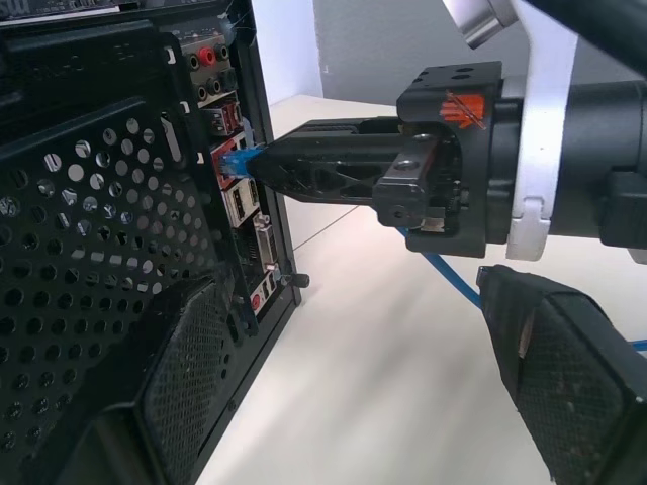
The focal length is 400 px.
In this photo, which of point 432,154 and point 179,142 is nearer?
point 432,154

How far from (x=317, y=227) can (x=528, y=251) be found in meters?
0.27

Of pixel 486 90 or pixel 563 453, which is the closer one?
pixel 563 453

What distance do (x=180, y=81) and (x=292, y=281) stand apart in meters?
0.16

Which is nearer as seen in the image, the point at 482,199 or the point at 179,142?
the point at 482,199

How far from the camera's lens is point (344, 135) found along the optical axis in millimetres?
150

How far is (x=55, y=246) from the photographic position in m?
0.11

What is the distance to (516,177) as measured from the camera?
115mm

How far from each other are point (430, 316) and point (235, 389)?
0.437 feet

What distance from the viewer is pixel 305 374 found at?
24.0 centimetres

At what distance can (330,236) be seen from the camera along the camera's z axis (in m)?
0.36

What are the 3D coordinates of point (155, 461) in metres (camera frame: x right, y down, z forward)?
(-0.026, 0.034, 0.061)

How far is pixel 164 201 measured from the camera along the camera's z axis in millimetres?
150

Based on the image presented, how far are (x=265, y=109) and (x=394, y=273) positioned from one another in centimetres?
16.0

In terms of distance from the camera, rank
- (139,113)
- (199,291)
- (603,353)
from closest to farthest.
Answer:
(603,353)
(199,291)
(139,113)

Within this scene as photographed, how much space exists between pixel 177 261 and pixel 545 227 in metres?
0.13

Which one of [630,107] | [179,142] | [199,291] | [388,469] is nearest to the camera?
[199,291]

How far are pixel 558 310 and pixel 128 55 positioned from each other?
0.14 meters

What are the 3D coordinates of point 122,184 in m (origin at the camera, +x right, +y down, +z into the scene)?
(-0.066, -0.020, 0.131)

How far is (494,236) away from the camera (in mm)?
133

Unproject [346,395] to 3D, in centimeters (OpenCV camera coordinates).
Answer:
(1.3, 8.4, 22.3)

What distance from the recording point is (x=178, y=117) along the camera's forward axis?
153 millimetres

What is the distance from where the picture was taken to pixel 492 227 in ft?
0.42
